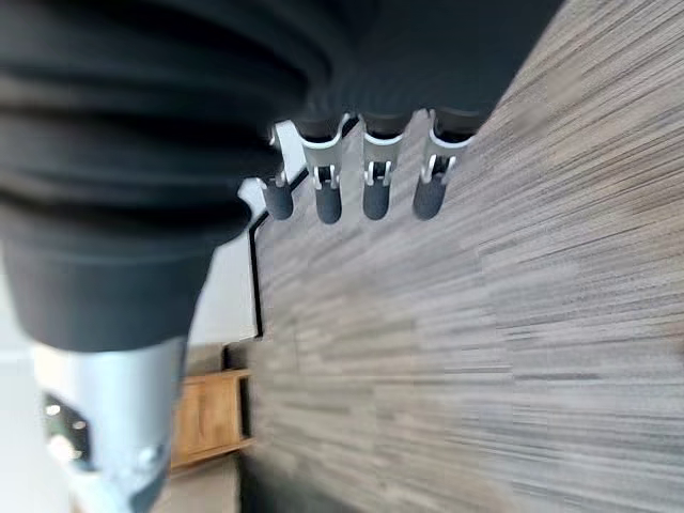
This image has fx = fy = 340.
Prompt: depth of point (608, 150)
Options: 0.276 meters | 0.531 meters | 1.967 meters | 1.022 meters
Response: 0.531 meters

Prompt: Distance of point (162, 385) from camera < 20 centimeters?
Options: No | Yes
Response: Yes

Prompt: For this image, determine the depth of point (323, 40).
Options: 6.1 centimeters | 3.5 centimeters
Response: 6.1 centimeters

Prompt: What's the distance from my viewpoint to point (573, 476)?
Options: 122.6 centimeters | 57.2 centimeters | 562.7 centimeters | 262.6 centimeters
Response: 57.2 centimeters

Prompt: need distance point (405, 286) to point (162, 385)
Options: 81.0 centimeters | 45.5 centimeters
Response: 81.0 centimeters

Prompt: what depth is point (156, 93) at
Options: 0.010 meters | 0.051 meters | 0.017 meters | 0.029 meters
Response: 0.051 meters

